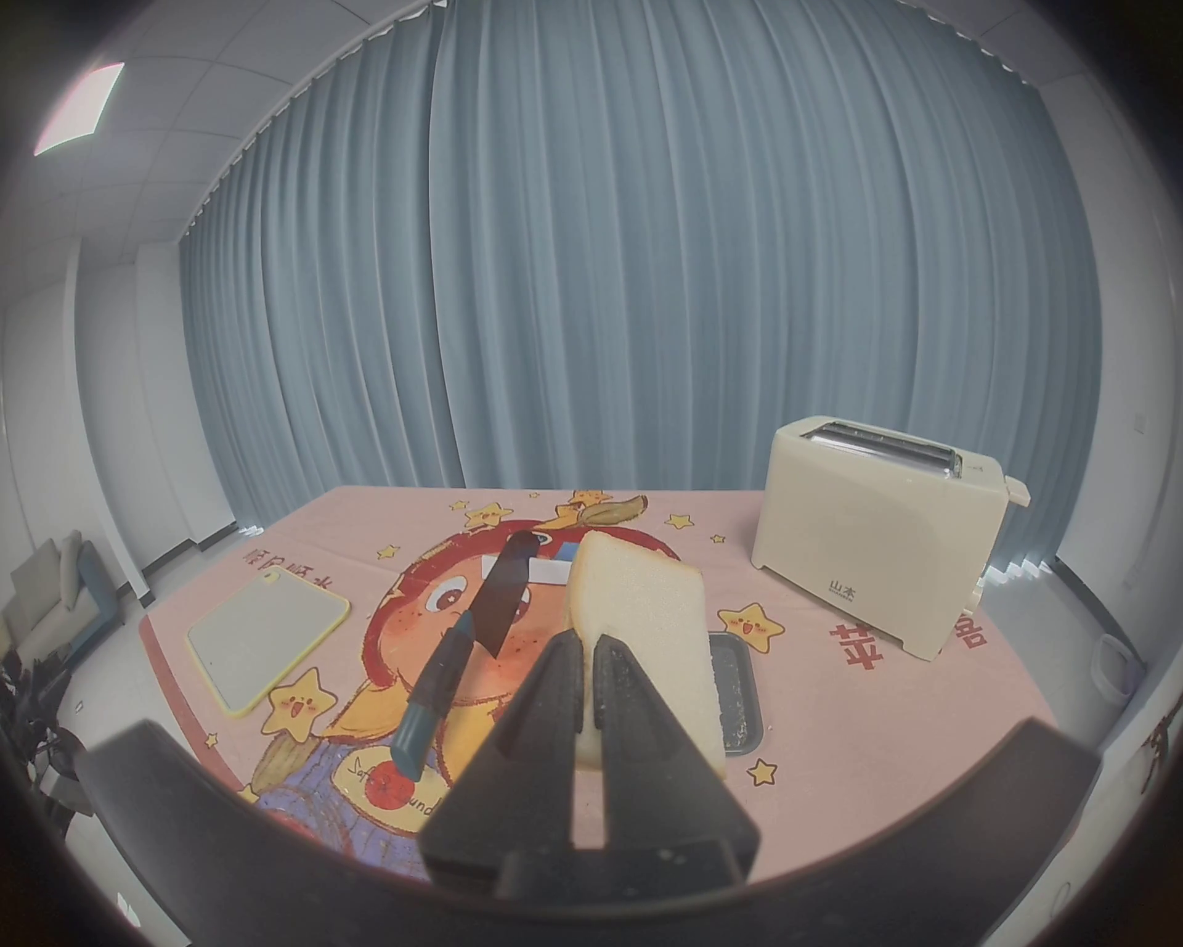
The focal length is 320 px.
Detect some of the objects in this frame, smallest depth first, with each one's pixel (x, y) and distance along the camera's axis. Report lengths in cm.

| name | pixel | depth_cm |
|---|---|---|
| dark gray tray | [741, 718] | 17.9 |
| knife | [488, 620] | 25.2 |

